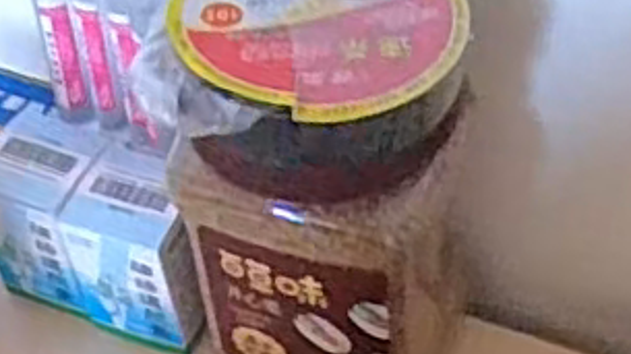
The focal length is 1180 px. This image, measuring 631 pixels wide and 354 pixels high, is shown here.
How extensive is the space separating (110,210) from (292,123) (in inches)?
5.23

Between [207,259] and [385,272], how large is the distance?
67 millimetres

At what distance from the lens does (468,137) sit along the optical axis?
412 mm

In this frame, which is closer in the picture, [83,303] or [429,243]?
[429,243]

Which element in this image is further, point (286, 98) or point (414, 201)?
point (414, 201)

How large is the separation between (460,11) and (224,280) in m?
0.131

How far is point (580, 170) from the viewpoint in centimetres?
44.0

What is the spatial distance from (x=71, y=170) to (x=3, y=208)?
0.030 m

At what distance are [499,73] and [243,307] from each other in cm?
12.4

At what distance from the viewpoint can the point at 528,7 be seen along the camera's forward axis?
1.296 feet

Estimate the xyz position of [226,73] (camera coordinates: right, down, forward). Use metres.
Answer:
(-0.025, -0.030, 0.338)

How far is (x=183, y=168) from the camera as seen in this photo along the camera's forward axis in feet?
1.285

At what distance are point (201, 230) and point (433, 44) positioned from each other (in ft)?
0.359

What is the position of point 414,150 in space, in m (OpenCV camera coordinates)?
(0.031, -0.008, 0.372)

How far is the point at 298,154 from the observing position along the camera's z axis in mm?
347

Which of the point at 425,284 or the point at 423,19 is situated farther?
the point at 425,284

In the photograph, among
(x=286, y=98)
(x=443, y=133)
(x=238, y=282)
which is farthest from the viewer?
(x=238, y=282)

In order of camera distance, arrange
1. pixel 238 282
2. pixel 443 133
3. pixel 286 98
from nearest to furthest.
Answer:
pixel 286 98, pixel 443 133, pixel 238 282

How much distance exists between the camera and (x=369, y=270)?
385mm

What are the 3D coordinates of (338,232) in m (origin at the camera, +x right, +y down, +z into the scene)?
(0.007, 0.018, 0.377)

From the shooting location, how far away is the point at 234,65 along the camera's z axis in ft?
1.114

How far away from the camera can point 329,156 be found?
349 millimetres

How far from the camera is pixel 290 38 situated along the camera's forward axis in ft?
1.144
